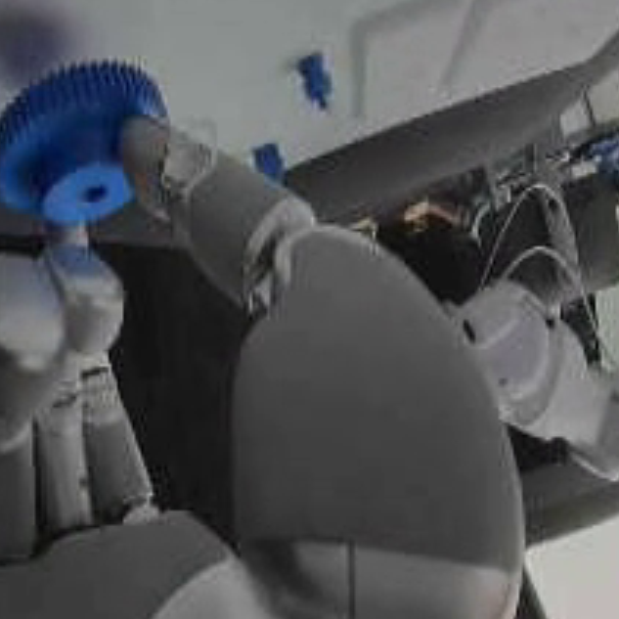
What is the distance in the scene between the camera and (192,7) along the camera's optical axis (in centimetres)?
11.8

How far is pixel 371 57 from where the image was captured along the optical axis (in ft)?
0.610

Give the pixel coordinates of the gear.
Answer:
[71,139]

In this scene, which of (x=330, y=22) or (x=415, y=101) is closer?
(x=330, y=22)

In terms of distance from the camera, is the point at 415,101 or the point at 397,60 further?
the point at 415,101

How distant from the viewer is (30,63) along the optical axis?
0.103m

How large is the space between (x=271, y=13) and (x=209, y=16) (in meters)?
0.025

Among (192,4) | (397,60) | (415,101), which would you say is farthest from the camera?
(415,101)

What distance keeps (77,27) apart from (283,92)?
12.3cm

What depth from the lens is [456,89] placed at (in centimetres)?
28.4

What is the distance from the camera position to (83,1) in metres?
0.092

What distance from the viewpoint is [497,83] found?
30.1 cm

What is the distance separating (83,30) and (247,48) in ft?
0.239

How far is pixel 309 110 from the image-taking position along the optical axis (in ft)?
0.797

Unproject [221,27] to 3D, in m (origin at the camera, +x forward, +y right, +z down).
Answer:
(0.135, -0.028, -0.087)

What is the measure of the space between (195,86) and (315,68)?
0.190 feet

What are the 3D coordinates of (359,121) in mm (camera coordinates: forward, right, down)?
(293, 42, -111)

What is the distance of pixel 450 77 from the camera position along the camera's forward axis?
256mm
